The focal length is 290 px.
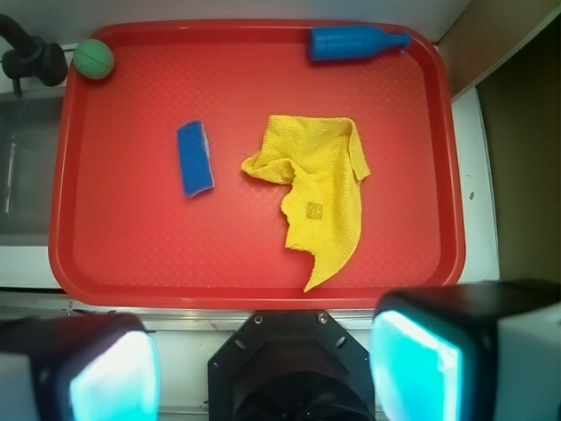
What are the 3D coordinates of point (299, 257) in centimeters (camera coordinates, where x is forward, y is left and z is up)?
(28.6, -1.9, -4.5)

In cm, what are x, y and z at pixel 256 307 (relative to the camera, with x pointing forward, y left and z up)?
(26.6, 2.1, -8.9)

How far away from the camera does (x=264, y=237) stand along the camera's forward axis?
0.943 feet

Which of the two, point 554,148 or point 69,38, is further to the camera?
point 69,38

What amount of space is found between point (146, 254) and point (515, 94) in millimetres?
399

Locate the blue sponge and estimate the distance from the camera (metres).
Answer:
(195, 160), 0.277 metres

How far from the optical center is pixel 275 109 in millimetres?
306

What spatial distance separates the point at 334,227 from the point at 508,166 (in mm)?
198

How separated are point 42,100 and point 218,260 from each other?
0.267 metres

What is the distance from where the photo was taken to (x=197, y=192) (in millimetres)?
275

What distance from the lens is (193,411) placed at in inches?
10.48

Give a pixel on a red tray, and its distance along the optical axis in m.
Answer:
(263, 277), 0.282 m

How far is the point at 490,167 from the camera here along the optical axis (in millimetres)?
317

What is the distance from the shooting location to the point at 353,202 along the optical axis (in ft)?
0.883

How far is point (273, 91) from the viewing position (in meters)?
0.308

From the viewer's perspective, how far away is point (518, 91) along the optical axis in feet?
0.902

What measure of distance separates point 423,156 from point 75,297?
37.6 centimetres

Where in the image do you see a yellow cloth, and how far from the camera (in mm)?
(320, 187), 285 mm
